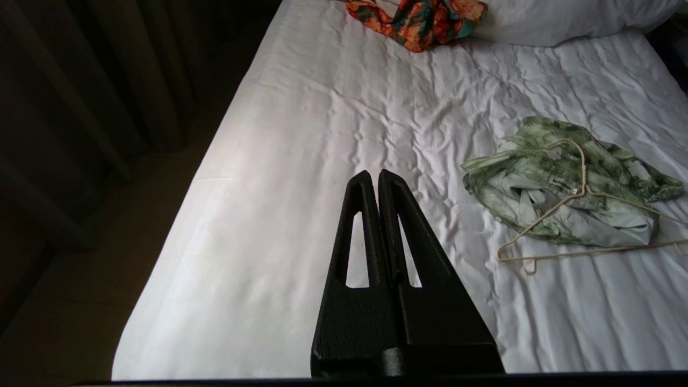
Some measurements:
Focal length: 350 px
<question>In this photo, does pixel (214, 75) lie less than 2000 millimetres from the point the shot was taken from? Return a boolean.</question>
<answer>true</answer>
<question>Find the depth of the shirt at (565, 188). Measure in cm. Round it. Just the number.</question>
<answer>64</answer>
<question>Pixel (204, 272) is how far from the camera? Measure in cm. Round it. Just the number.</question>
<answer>52</answer>
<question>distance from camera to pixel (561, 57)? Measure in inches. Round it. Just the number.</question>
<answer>39</answer>
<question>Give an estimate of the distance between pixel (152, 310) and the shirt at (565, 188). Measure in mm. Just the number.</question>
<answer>718</answer>
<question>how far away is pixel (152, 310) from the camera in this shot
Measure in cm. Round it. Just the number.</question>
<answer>48</answer>
